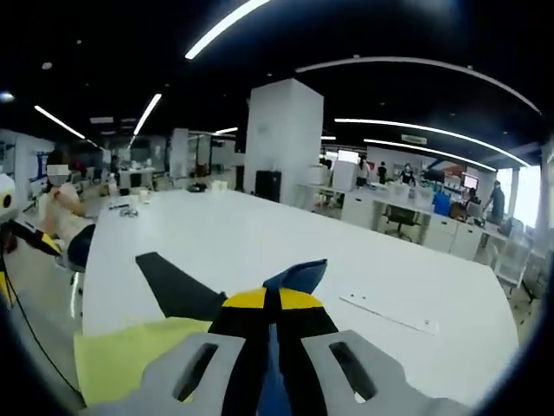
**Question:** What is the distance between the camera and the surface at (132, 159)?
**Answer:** I'd estimate 173.5 in.

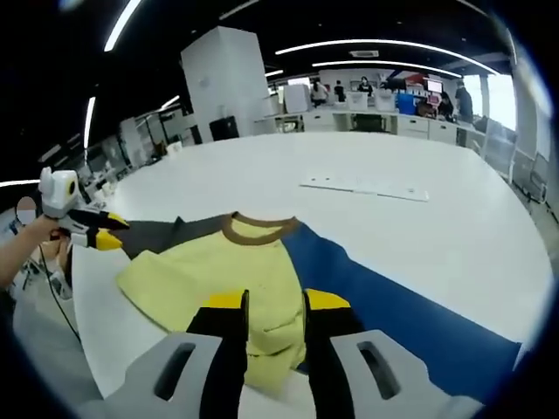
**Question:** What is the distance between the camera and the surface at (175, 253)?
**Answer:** I'd estimate 11.4 in.

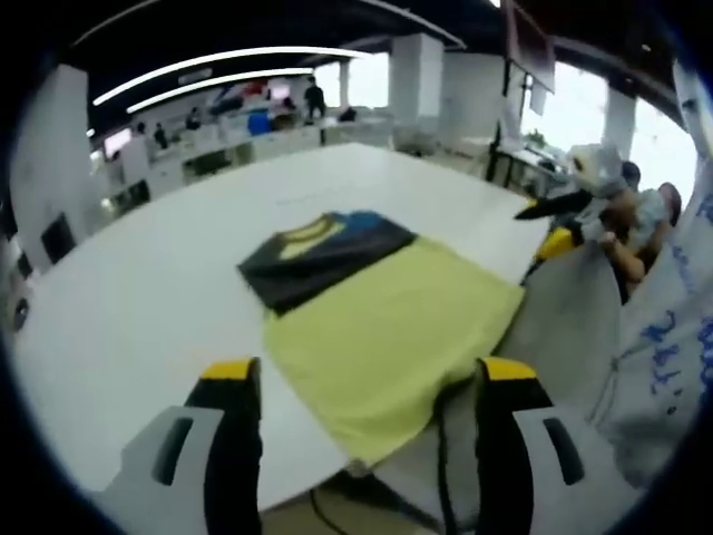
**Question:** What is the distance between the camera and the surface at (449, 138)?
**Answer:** I'd estimate 175.4 in.

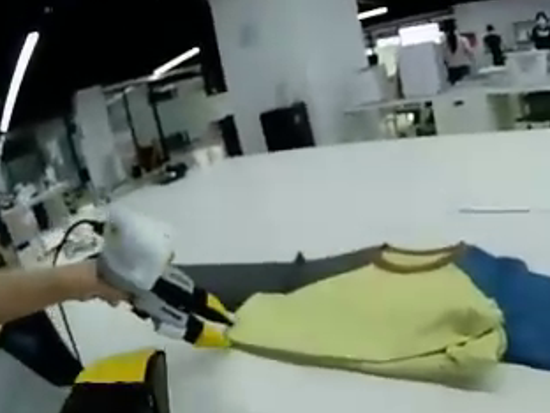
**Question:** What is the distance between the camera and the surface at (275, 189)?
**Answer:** I'd estimate 41.6 in.

